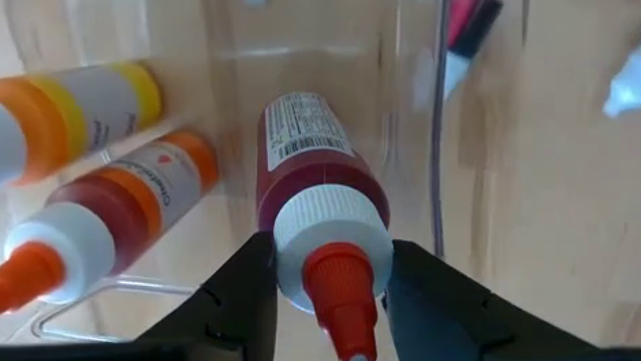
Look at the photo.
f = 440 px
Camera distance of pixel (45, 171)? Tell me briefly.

Looking through the camera, pixel (45, 171) is about 5.3 in away.

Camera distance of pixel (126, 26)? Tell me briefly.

Looking through the camera, pixel (126, 26) is about 7.8 in away.

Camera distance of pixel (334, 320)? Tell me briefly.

Looking through the camera, pixel (334, 320) is about 3.3 in away.

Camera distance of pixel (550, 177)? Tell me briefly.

Looking through the camera, pixel (550, 177) is about 7.6 in away.

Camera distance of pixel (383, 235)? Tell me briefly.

Looking through the camera, pixel (383, 235) is about 3.8 in away.

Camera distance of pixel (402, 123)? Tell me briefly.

Looking through the camera, pixel (402, 123) is about 7.6 in away.

